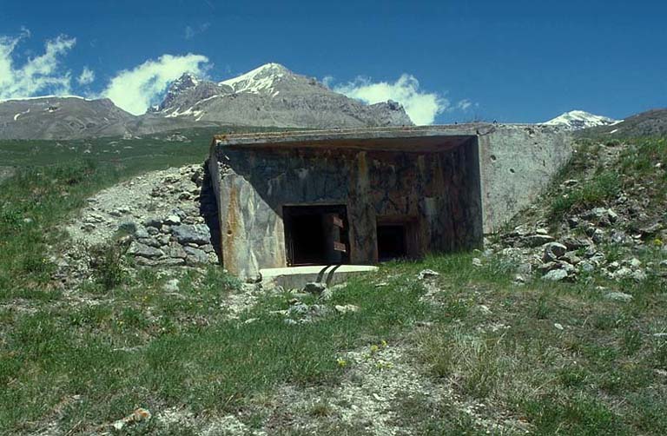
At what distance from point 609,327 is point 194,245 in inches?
301

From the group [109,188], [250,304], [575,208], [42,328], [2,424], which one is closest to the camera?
[2,424]

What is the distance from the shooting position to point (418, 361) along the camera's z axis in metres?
6.29

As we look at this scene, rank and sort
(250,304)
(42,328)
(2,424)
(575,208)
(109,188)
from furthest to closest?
(109,188) > (575,208) > (250,304) > (42,328) > (2,424)

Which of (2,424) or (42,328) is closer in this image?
(2,424)

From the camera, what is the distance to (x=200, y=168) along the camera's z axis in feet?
46.8

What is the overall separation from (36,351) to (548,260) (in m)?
7.60

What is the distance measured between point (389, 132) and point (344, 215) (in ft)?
6.84

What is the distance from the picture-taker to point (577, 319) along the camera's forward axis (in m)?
7.48

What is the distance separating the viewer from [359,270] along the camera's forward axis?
11648mm

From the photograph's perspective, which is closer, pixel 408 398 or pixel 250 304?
pixel 408 398

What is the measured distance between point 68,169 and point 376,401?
12711 mm

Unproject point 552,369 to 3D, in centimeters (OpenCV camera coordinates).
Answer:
(213, 147, 609)

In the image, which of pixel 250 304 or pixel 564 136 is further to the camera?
pixel 564 136

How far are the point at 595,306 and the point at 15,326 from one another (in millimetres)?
7217

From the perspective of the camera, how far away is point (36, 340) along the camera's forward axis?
281 inches

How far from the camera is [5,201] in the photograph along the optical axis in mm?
13438

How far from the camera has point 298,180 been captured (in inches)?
504

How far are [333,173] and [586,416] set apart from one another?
8551mm

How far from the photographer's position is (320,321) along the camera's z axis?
25.3ft

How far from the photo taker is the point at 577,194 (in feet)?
38.9

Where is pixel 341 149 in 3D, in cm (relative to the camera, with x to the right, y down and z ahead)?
(17, -142, 1306)

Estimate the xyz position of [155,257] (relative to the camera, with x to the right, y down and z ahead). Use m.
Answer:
(-3.26, 0.72, 11.43)
